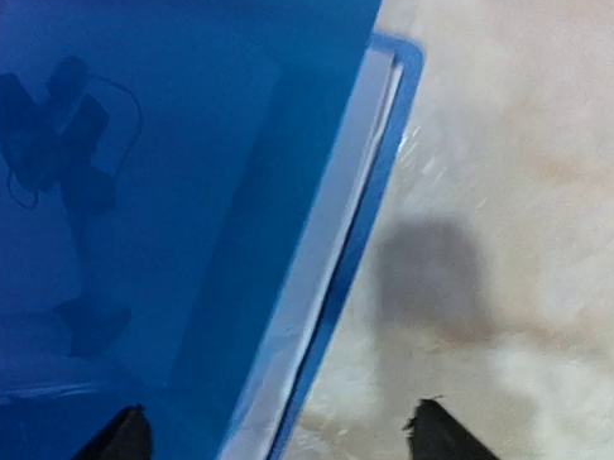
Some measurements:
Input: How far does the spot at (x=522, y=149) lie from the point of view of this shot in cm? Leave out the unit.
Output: 13.6
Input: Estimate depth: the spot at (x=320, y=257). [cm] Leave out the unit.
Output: 15.0
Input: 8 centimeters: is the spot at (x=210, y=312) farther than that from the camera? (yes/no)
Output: Yes.
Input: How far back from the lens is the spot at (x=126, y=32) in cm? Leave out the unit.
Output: 16.5
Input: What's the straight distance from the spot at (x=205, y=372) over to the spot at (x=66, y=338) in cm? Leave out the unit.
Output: 7.2
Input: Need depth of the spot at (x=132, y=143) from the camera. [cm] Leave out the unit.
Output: 16.6
